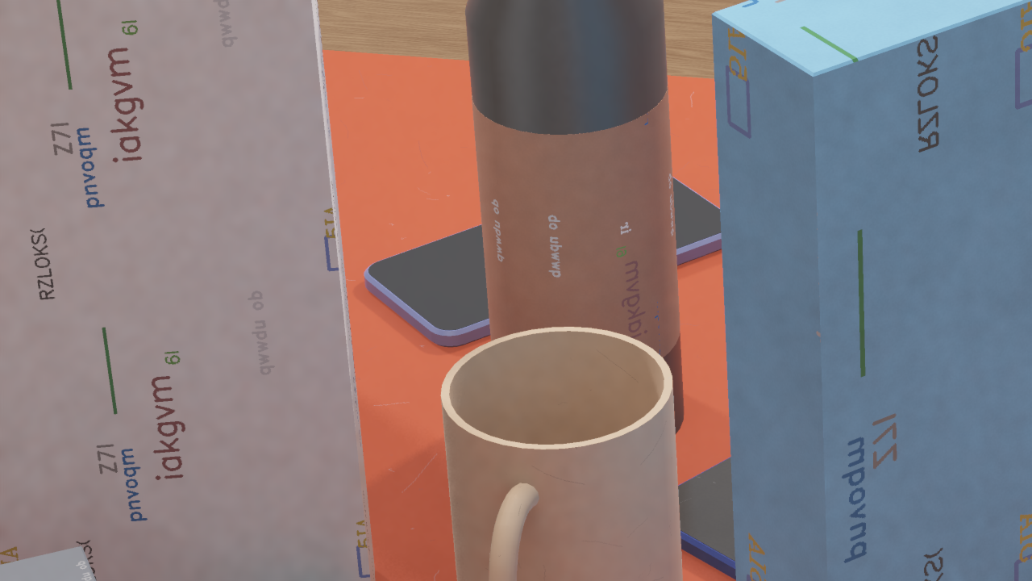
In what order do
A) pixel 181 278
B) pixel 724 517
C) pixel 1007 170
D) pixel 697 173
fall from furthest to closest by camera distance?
pixel 697 173 → pixel 724 517 → pixel 181 278 → pixel 1007 170

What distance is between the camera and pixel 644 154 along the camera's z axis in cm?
145.2

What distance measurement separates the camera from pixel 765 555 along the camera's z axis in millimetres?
1256

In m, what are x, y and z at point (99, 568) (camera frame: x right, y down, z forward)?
(-0.152, 0.101, 1.383)

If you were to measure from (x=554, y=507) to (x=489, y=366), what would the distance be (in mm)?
77

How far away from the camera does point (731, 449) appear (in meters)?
1.253

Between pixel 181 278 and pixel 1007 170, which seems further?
pixel 181 278

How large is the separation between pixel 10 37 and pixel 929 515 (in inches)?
13.60

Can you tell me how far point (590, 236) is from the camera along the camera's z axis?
1.457 meters

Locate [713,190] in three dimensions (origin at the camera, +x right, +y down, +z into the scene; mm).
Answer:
(89, -45, 1700)

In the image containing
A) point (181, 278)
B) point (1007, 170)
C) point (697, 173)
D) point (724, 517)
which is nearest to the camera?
point (1007, 170)

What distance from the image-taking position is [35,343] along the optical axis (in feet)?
4.377

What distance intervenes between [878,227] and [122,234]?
0.287 m

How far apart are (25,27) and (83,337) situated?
0.122 m

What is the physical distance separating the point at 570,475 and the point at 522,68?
17.4 cm

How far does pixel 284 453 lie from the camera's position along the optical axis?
1.362 meters

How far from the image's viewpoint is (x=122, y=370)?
134.2cm

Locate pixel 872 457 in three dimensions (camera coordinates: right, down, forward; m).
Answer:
(0.114, 0.053, 1.212)

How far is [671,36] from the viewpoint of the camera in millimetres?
3901

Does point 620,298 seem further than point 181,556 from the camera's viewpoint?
Yes

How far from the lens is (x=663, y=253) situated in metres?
1.481

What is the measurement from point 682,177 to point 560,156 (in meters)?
0.280
